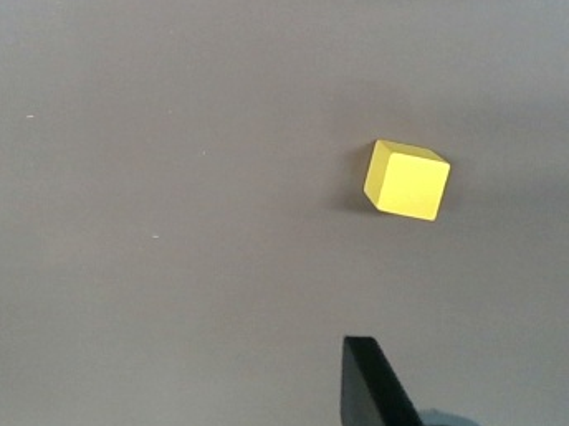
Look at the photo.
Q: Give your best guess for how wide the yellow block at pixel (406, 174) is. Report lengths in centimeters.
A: 5.8 cm
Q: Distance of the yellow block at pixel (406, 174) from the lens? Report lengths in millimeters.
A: 511 mm.
